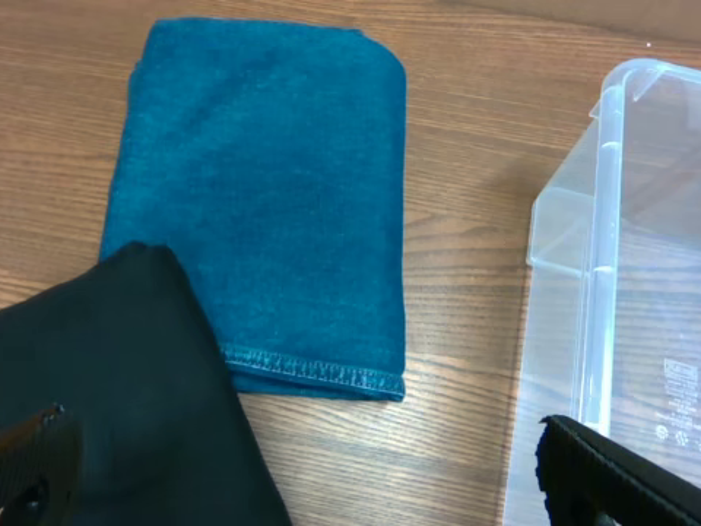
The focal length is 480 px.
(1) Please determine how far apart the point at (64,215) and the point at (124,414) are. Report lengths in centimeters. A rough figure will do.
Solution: 20
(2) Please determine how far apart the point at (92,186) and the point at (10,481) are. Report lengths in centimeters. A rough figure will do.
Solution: 37
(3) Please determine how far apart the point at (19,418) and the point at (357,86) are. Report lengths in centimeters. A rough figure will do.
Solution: 32
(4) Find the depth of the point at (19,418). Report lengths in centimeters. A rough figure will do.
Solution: 26
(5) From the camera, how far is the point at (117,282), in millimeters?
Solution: 264
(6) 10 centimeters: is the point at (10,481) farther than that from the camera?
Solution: No.
